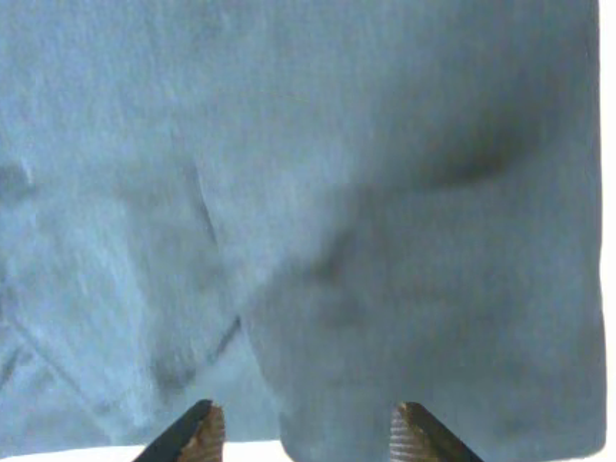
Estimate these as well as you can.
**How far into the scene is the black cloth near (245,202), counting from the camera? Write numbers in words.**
Twenty centimetres

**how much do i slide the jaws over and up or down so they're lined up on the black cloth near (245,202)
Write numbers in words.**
Left three centimetres, up one centimetre

